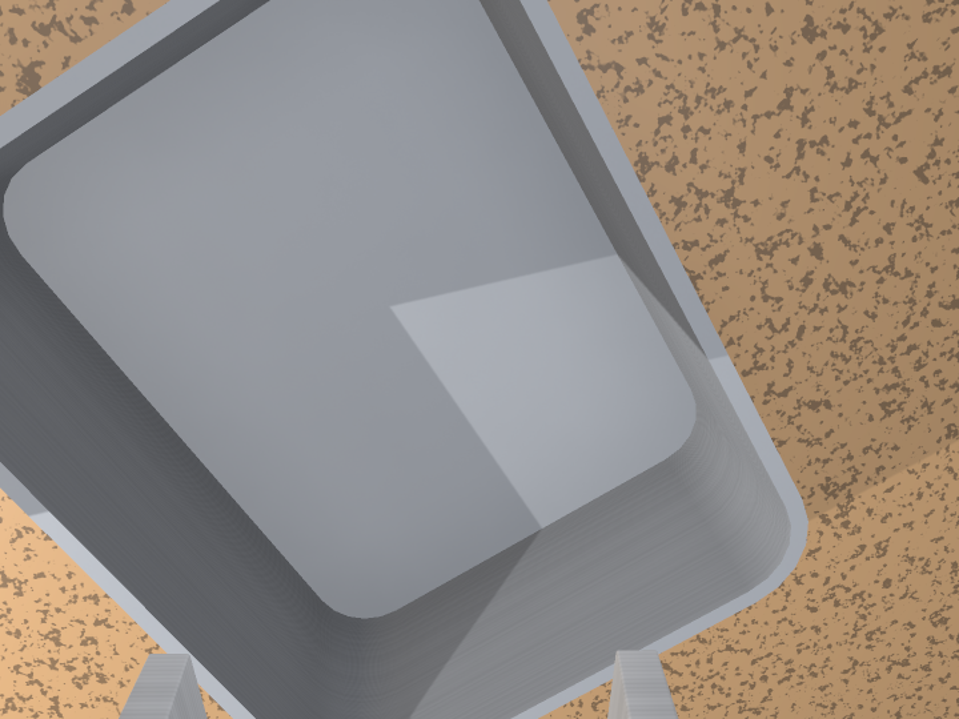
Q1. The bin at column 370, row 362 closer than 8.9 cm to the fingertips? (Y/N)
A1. N

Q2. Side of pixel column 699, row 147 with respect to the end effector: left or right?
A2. right

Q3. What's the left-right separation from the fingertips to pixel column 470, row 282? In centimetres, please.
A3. 0.9 cm right

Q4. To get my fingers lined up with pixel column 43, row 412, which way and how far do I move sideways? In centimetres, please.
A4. 11.6 cm left

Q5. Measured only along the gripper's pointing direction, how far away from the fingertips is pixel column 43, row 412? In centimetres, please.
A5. 12.4 cm

